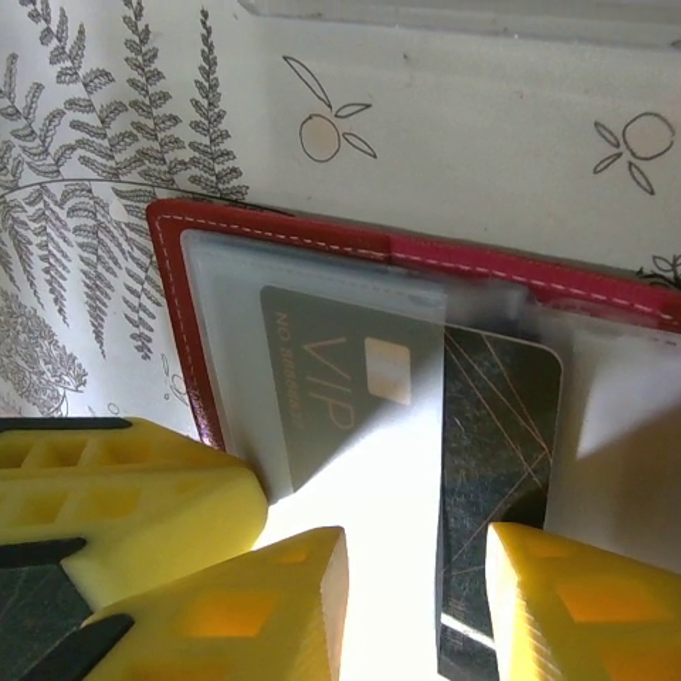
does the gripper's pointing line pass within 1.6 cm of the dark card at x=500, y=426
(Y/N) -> N
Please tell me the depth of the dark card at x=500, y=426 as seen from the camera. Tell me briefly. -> From the viewpoint of this photo, the dark card at x=500, y=426 is 8.4 cm away.
